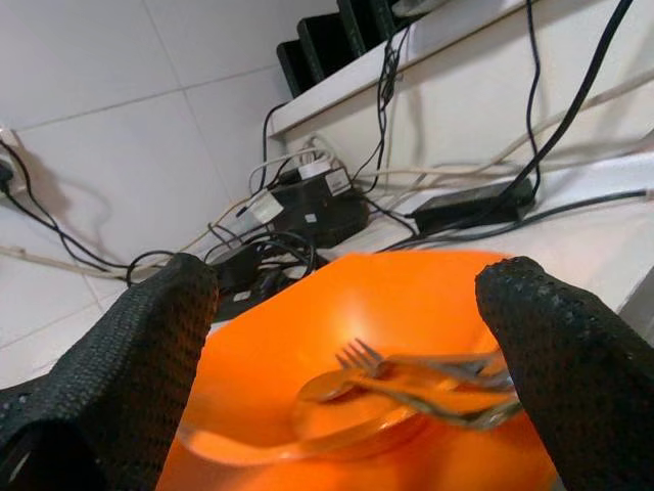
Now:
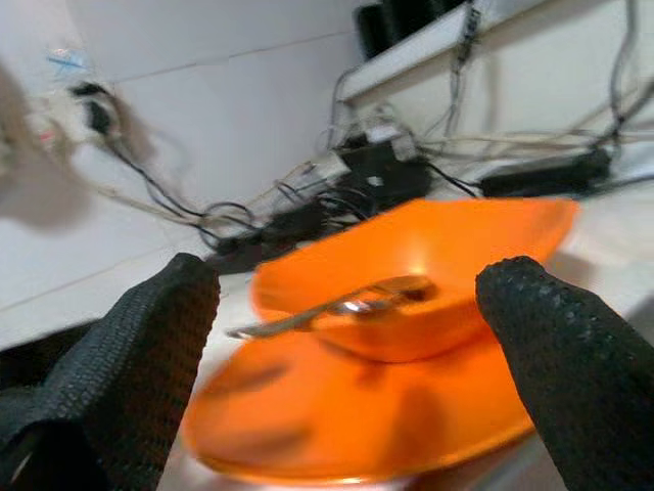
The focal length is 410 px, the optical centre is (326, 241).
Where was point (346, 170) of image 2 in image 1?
[281, 208]
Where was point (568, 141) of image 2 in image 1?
[495, 171]
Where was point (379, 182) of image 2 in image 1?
[315, 219]
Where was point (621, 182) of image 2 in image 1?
[548, 211]
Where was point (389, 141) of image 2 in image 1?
[323, 176]
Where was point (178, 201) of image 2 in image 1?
[99, 254]
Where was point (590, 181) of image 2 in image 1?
[519, 210]
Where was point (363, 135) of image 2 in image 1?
[296, 171]
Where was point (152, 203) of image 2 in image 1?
[69, 259]
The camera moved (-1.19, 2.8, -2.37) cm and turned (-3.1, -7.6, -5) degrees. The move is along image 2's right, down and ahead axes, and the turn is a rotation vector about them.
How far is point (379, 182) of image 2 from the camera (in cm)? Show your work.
Same point in image 1: (315, 219)
Lens distortion: small
Without the rotation = (315, 219) rotated by (3.1, 7.6, 5) degrees = (373, 198)
Disparity in y = 198 - 182 = 16 px
Pixels from centre = 198 - 241 = -43 px
Depth = (focal length × move down - pixels from centre × move ahead) / disparity = (410 × 2.8 - (-43) × (-2.37)) / 16 = (1148 - 101.91) / 16 = 1046.09 / 16 = 65.4 cm
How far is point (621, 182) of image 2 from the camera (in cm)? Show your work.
Same point in image 1: (548, 211)
Lens distortion: small
Without the rotation = (548, 211) rotated by (3.1, 7.6, 5) degrees = (628, 209)
Disparity in y = 209 - 182 = 27 px
Pixels from centre = 209 - 241 = -32 px
Depth = (focal length × move down - pixels from centre × move ahead) / disparity = (410 × 2.8 - (-32) × (-2.37)) / 27 = (1148 - 75.84) / 27 = 1072.16 / 27 = 39.7 cm
